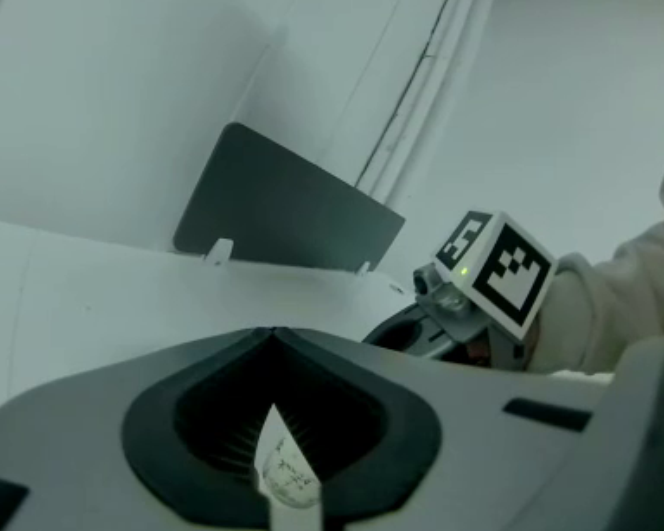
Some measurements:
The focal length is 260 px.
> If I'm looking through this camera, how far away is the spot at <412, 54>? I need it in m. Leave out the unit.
0.676
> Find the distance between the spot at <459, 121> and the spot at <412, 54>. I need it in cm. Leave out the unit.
31.1
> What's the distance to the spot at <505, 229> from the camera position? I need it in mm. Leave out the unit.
172
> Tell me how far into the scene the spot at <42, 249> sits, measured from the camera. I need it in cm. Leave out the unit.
21.2
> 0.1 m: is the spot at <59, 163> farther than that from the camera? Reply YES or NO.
YES
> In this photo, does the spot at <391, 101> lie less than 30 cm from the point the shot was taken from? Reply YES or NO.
NO
